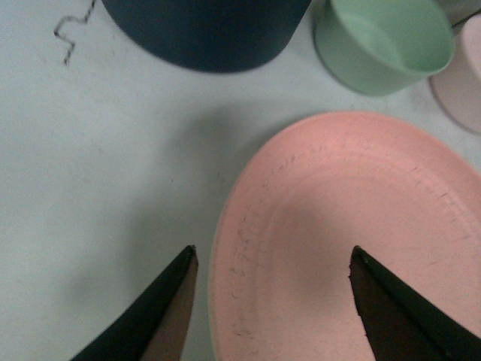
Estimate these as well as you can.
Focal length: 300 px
depth of the pink plate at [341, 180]
Give it in centimeters. Digits only.
=> 20.6
How far must the arm move sideways so the gripper is aligned with the pink plate (centimeters)? Digits only. Count left as positive.
=> -6.1
